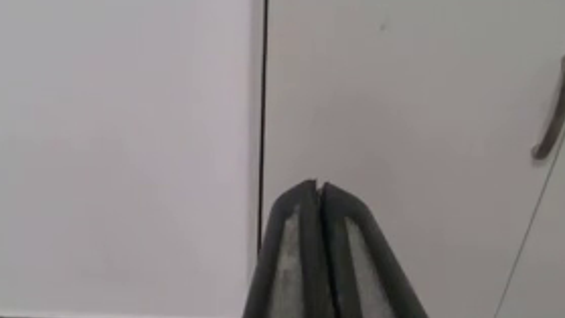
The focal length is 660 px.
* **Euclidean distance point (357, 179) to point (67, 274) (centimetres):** 61
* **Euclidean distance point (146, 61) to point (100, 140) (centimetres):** 13
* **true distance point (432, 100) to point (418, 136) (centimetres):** 3
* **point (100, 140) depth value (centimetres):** 86
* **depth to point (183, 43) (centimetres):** 78
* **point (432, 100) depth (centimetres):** 52
